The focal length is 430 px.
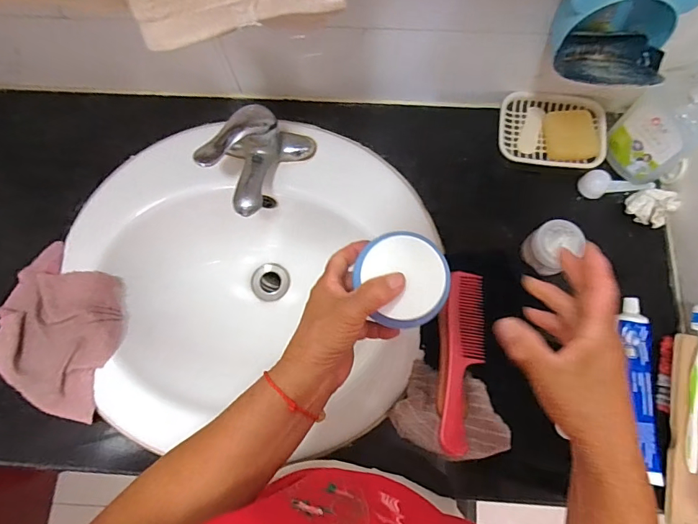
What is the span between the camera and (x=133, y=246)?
0.584 metres

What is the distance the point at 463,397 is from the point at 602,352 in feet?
0.682

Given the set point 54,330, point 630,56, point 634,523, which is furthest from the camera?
point 54,330

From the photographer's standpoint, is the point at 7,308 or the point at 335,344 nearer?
the point at 335,344

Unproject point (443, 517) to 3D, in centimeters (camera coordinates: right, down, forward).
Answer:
(7.6, 20.5, 34.6)

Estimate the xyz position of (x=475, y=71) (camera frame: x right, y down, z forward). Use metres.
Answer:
(0.173, -0.260, 0.588)

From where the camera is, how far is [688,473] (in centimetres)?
47.5

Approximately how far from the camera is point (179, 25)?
29.0cm

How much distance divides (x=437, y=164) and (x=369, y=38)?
0.613 ft

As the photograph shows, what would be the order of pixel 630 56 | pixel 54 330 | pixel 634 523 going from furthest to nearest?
pixel 54 330 > pixel 630 56 > pixel 634 523

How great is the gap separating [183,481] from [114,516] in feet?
0.174

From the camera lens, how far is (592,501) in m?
0.296

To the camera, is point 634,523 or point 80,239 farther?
point 80,239

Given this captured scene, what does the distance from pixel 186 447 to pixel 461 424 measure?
0.284 metres

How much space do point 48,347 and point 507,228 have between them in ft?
2.009

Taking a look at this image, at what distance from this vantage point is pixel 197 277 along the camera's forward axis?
0.656 metres

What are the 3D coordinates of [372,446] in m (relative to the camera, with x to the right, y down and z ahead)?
(0.032, 0.246, 0.573)

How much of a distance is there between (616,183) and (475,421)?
0.375m

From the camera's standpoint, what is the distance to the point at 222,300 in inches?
26.84

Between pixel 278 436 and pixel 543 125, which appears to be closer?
pixel 278 436

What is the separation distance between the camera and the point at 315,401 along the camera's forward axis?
1.124 ft

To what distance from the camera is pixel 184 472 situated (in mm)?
313

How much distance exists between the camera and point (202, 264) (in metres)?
0.656
